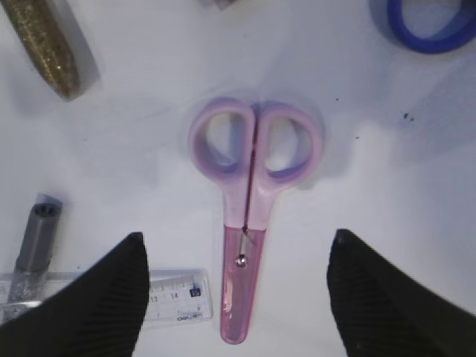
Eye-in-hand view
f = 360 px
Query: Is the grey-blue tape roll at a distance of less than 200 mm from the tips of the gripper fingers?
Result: Yes.
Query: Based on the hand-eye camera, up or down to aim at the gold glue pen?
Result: Up.
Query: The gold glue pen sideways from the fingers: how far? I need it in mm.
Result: Left by 66 mm.
